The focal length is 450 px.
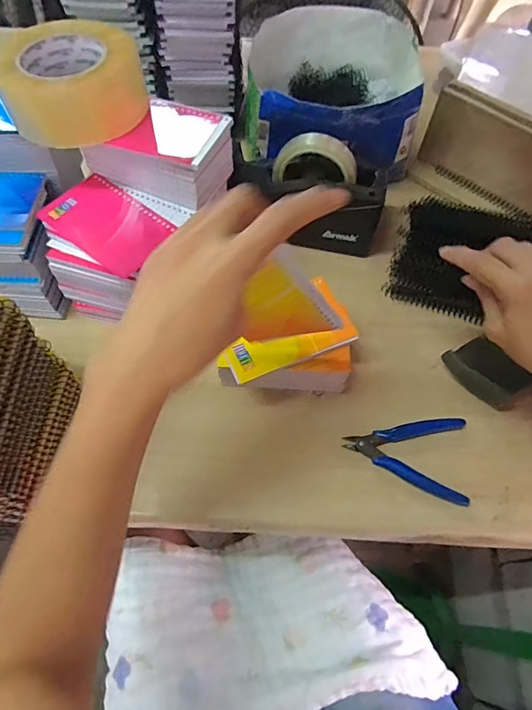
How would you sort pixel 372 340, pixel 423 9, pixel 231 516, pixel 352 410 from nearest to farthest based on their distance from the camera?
1. pixel 231 516
2. pixel 352 410
3. pixel 372 340
4. pixel 423 9

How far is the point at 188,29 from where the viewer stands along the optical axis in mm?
544

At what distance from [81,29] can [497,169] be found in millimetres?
515

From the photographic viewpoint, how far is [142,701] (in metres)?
0.479

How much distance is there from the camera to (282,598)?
21.83 inches

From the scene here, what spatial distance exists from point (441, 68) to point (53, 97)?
24.92 inches

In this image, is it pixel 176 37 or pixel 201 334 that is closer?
pixel 201 334

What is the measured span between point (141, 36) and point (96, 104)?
8.77 inches

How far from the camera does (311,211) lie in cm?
24.0

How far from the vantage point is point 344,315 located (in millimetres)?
465

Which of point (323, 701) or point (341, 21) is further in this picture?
point (341, 21)

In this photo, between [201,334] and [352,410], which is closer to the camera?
[201,334]

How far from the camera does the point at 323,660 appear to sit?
48.4 cm

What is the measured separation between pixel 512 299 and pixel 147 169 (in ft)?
1.138

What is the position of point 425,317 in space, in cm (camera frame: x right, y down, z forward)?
(19.0, -4.5, 53.8)

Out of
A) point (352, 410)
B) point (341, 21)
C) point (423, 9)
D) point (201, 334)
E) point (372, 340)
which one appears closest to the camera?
point (201, 334)

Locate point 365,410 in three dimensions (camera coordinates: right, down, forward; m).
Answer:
(0.105, 0.059, 0.482)

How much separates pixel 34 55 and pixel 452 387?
1.763ft

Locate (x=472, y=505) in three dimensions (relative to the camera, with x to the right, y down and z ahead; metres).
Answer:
(0.197, 0.143, 0.432)

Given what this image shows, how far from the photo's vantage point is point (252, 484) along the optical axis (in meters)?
0.445

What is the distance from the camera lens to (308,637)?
0.514 m

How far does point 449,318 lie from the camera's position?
0.533m

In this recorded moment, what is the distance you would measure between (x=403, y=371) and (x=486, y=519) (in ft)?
0.552
